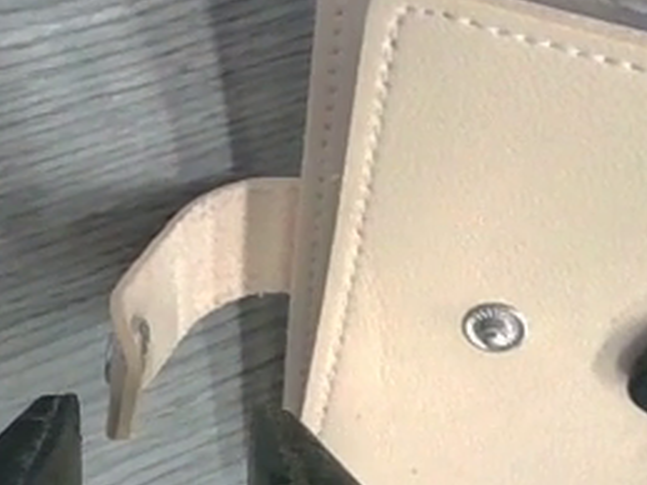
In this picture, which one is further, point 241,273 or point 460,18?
point 241,273

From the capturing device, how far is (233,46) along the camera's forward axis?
0.17m

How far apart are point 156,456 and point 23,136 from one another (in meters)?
0.07

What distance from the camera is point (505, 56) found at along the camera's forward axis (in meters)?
0.13

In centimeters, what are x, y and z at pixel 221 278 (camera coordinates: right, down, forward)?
(-1.7, 0.6, 17.6)

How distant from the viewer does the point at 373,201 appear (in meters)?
0.15

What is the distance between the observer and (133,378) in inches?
6.13

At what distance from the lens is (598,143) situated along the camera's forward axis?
13.4 cm

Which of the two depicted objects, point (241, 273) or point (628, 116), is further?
point (241, 273)

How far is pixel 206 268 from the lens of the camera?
17.2 centimetres

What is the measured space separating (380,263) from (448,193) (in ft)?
0.05

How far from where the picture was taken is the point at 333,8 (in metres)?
0.14

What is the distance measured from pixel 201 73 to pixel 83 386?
0.175 feet

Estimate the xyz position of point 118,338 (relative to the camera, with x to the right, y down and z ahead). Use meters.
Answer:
(-0.029, 0.014, 0.152)

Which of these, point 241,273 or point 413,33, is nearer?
point 413,33

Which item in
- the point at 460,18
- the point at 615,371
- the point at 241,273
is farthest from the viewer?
the point at 241,273

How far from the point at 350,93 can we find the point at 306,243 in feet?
0.09

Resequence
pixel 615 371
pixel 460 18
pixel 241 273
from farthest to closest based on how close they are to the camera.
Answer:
pixel 241 273 → pixel 615 371 → pixel 460 18

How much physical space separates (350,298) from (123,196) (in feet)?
0.12

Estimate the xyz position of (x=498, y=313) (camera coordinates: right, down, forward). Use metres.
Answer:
(0.024, 0.010, 0.154)

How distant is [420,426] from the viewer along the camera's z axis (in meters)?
0.17

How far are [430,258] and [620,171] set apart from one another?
1.10 inches

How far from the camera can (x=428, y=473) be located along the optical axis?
175mm
